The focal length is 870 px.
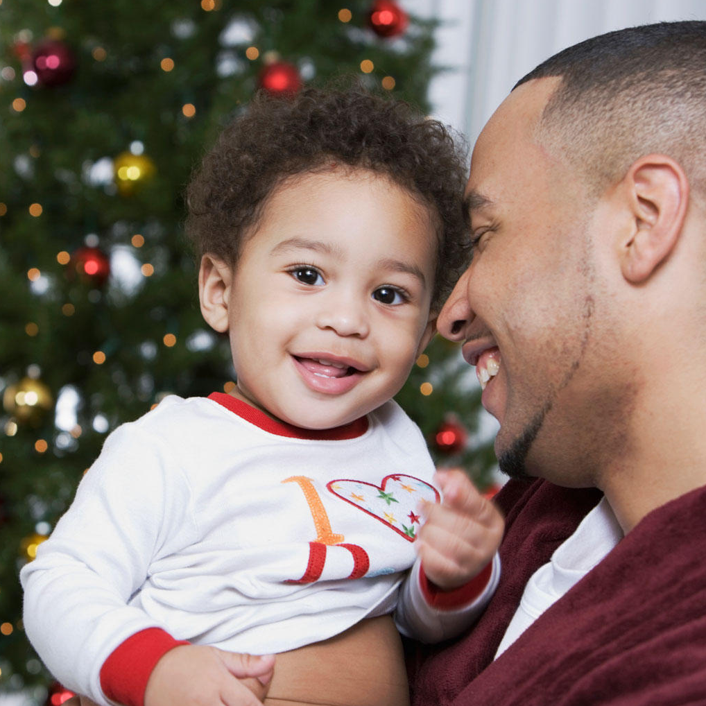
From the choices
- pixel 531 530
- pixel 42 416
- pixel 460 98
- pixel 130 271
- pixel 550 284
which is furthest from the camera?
pixel 460 98

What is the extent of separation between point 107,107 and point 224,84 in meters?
0.41

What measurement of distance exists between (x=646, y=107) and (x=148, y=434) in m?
0.76

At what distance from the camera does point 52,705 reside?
2.50 m

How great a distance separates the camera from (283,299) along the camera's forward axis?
1241 mm

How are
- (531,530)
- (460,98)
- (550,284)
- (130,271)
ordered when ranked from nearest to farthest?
(550,284) → (531,530) → (130,271) → (460,98)

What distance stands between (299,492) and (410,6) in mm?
3188

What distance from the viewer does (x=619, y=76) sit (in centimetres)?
111

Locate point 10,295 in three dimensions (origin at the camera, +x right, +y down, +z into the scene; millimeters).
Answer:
(-1082, -183, 2730)

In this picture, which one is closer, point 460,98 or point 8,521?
point 8,521

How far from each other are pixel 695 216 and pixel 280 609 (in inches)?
27.8

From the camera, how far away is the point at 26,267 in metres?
2.93

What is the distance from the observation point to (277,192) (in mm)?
1340

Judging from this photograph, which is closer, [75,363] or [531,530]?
[531,530]

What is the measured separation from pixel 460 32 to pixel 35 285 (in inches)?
88.7

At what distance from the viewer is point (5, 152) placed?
2.79m

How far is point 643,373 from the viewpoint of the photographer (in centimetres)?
103

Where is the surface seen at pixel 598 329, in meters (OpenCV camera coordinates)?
(0.30, -0.03, 1.06)

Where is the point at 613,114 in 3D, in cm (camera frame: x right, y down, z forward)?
(33, -30, 109)

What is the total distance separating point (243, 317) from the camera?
4.22 feet

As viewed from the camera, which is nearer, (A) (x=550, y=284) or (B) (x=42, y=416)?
(A) (x=550, y=284)

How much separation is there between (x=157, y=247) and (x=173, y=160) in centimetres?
30

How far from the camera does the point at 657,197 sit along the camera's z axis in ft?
3.33
